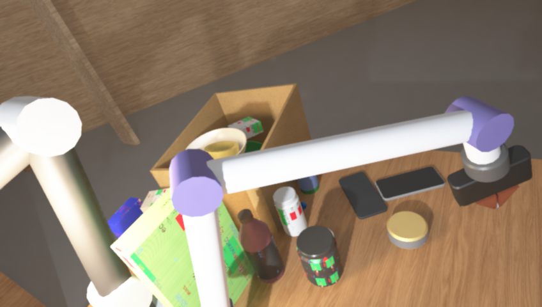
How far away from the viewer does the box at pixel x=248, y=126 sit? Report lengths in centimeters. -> 101.4
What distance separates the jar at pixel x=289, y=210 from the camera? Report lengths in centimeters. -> 77.5
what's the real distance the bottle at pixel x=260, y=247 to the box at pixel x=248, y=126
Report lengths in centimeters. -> 43.6
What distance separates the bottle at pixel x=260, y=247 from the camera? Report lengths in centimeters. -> 67.9
